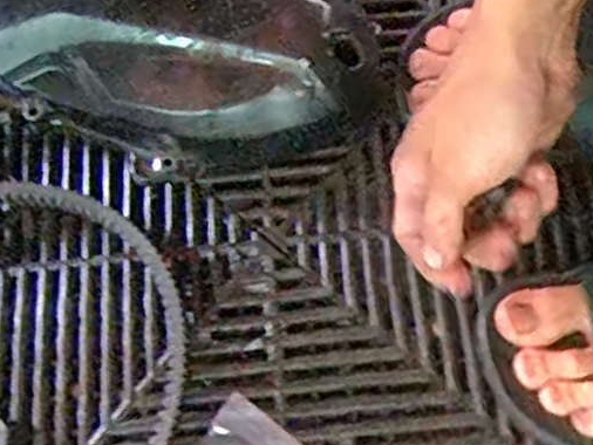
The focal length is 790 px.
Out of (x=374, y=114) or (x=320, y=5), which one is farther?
(x=374, y=114)

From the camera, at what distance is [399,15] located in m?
0.54

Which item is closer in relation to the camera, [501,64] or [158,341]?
[501,64]

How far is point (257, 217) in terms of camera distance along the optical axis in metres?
0.51

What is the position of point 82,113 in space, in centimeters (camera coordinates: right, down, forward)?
(-13.4, -6.9, 49.4)

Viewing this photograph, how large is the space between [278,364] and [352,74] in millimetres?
178

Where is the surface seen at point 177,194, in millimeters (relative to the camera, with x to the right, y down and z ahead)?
(-75, -18, 504)

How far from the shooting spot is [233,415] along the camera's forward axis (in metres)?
0.47

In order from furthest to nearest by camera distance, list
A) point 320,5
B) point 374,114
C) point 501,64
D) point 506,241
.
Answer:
point 374,114, point 320,5, point 506,241, point 501,64

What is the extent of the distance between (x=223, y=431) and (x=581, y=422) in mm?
201

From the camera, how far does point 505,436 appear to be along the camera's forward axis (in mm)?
464

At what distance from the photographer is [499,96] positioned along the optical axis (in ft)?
1.13

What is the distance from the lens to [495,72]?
345mm

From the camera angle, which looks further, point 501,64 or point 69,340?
point 69,340

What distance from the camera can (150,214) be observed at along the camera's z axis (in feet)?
1.68

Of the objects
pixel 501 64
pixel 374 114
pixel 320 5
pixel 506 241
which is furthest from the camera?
pixel 374 114

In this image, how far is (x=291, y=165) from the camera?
513 millimetres

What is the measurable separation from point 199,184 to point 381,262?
0.12 meters

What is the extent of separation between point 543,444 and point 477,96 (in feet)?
0.73

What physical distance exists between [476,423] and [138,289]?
0.22 m

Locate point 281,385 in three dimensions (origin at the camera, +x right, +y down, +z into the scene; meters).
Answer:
(-0.008, 0.096, 0.476)

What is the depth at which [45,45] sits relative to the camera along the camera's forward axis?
0.47 meters

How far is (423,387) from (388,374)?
22mm
